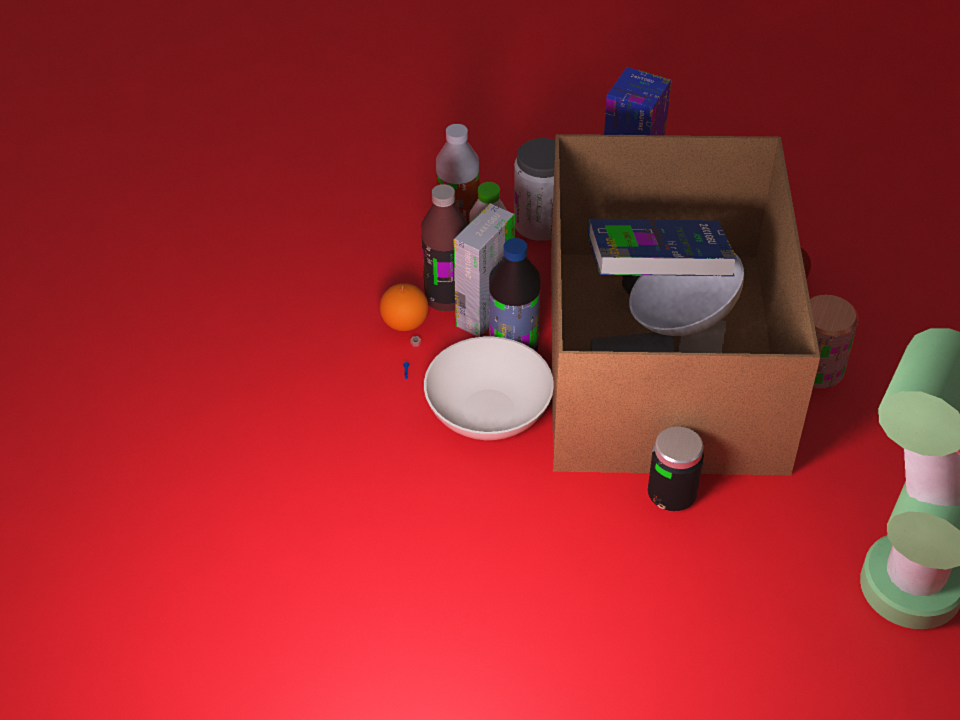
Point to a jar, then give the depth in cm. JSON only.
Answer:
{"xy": [534, 188], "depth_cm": 204.9}

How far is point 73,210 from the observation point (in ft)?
7.154

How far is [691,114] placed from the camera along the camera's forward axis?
2.326 m

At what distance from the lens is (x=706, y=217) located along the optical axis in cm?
204.4

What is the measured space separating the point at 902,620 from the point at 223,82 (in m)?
1.384

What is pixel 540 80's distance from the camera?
7.839 feet

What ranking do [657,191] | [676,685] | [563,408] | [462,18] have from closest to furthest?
[676,685] → [563,408] → [657,191] → [462,18]

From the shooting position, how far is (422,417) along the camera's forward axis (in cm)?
190.1

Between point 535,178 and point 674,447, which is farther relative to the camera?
point 535,178

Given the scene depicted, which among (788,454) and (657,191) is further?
(657,191)

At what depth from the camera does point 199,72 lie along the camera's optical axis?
241.0cm

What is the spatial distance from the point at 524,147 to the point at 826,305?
48.4 cm

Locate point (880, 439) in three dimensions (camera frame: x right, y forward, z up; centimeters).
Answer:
(51.6, 187.1, -10.2)

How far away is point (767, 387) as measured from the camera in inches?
67.38

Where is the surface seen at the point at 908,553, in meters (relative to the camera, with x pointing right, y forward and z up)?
(0.473, 1.603, -0.213)

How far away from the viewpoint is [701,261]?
6.002 feet

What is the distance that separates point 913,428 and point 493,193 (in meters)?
0.715

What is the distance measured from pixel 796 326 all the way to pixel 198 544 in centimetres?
78.0

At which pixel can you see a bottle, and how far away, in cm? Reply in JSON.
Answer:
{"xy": [515, 296], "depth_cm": 186.9}
